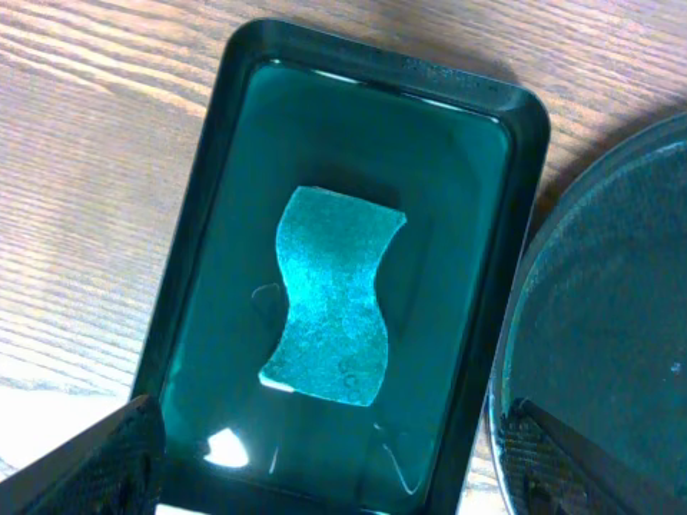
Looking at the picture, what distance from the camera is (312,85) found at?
0.292 metres

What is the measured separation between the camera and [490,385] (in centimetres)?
27.9

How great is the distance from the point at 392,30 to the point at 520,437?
277mm

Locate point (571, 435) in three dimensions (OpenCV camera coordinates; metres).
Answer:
(0.037, 0.029, 0.076)

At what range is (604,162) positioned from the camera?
0.959 feet

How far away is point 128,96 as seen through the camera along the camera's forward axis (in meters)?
0.288

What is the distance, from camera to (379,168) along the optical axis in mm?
294

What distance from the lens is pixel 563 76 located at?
0.306 meters

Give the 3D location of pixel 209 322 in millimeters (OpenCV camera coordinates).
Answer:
(-82, 40, 284)

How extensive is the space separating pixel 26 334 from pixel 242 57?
0.213 m

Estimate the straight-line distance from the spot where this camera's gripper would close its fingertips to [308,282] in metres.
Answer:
0.173

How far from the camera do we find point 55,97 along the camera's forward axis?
11.23 inches

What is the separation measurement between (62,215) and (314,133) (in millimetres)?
164

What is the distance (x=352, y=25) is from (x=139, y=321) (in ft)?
0.757

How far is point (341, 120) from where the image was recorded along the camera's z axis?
0.961ft

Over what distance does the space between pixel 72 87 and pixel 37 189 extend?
2.65 inches

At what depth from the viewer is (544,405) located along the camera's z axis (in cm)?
29.2

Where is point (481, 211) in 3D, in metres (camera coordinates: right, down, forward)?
(0.087, -0.029, 0.297)

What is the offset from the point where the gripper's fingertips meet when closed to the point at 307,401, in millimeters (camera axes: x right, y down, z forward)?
(-20, 55, 192)

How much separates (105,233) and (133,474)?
23.5cm

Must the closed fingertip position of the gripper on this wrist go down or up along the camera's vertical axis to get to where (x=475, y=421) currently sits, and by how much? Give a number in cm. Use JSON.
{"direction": "down", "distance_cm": 6.3}

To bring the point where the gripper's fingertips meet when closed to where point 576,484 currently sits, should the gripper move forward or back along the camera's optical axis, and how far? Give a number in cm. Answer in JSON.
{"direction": "back", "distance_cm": 2.4}
